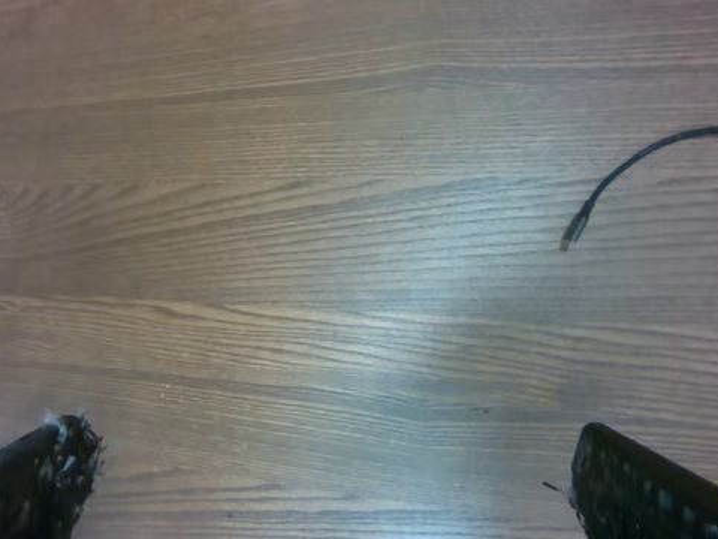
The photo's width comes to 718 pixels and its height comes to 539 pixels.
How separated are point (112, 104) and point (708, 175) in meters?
0.557

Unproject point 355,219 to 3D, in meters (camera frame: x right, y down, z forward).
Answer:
(-0.004, -0.046, 0.442)

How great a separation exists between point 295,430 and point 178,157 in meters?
0.292

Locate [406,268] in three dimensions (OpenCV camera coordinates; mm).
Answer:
(41, -1, 430)

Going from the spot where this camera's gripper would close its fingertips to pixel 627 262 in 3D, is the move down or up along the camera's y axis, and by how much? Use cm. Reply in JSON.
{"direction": "up", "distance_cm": 4.0}

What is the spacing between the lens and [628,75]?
397mm

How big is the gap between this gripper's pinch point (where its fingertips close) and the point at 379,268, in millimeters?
343

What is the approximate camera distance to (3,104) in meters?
0.540

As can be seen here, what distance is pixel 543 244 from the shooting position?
1.331 ft

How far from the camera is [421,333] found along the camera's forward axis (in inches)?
16.72

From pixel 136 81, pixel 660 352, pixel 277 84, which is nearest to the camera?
pixel 660 352

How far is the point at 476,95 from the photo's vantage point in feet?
1.388

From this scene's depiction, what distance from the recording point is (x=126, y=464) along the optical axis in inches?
19.07

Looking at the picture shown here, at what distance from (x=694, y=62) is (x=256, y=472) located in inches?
20.02

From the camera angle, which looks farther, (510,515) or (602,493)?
(510,515)

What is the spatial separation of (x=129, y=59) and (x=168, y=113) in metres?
0.080

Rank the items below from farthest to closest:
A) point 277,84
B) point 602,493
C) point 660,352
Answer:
point 277,84 → point 660,352 → point 602,493

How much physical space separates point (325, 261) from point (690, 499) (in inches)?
15.31

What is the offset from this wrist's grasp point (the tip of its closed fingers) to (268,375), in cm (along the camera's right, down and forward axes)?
(-8.2, 6.5, 35.9)

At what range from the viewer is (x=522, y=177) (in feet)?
1.350

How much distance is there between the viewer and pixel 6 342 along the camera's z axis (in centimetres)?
52.5

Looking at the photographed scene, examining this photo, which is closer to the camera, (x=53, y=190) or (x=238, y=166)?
(x=238, y=166)

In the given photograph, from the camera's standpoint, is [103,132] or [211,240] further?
[103,132]

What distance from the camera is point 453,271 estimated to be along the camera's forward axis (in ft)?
1.381

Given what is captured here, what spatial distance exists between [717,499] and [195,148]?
0.491 meters

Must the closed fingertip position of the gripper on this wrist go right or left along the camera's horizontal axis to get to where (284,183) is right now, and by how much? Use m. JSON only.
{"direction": "left", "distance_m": 0.067}

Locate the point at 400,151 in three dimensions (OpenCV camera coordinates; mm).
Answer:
(36, -105, 436)
